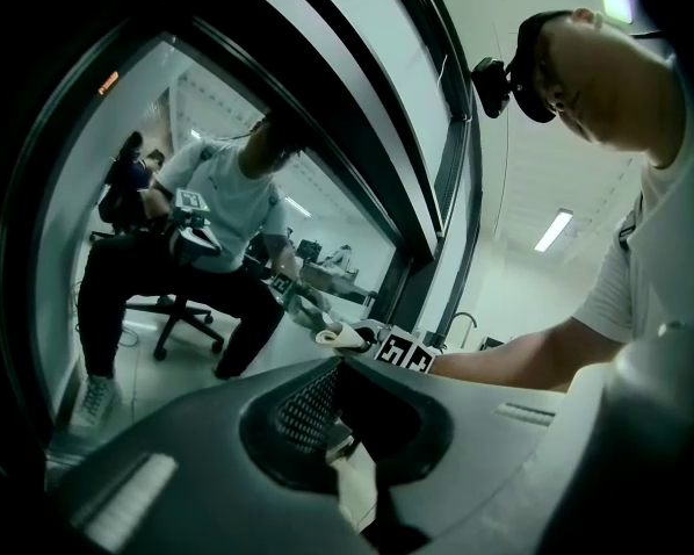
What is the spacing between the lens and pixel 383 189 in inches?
13.85

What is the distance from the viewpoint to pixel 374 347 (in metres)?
0.331

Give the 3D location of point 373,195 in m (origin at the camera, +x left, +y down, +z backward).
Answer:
(-0.061, -0.189, -0.380)

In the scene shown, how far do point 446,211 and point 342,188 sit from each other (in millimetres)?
443

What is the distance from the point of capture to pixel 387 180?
316 mm

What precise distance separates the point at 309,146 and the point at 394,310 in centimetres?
60.8

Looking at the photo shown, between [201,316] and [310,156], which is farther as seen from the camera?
[201,316]

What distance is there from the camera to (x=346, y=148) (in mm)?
265

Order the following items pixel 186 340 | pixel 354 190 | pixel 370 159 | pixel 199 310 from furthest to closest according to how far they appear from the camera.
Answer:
pixel 199 310, pixel 186 340, pixel 354 190, pixel 370 159

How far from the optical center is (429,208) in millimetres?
476

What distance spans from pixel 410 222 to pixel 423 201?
0.208 ft

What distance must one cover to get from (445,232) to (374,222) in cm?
30.1

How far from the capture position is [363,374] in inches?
3.29

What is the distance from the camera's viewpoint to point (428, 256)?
60.9cm

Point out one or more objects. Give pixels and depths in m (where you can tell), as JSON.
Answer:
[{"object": "cloth", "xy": [332, 333], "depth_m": 0.326}, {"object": "glass", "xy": [144, 211]}]

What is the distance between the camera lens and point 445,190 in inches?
24.38

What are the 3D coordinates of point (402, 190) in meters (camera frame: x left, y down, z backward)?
(-0.114, -0.177, -0.330)

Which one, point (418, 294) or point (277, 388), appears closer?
point (277, 388)
